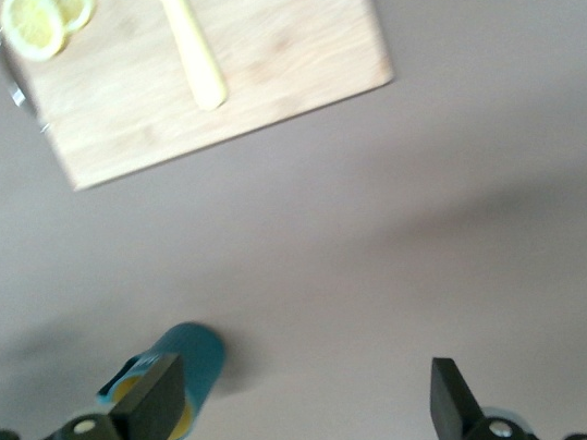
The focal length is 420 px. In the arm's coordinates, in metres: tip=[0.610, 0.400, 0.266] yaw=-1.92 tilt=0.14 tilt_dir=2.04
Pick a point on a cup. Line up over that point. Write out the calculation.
Cup: at (192, 368)
Going straight down, the gripper lands at: (351, 213)
Error right in the picture ≈ -0.152 m
Error up in the picture ≈ -0.143 m
Picture right, in the arm's axes = (cos(yaw), sin(yaw)) = (cos(-1.92), sin(-1.92)) = (-0.342, -0.940)
Picture up, in the arm's axes = (-sin(yaw), cos(yaw)) = (0.940, -0.342)
Move = error right * picture right + error up * picture up = -0.152 * (-0.342, -0.940) + (-0.143) * (0.940, -0.342) = (-0.082, 0.192) m
New position = tip + move = (0.610, 0.400) + (-0.082, 0.192) = (0.528, 0.592) m
Length of the move = sqrt((-0.082)^2 + 0.192^2) = 0.209 m
Already lined up (within 0.02 m)? 0.209 >= 0.02, so no
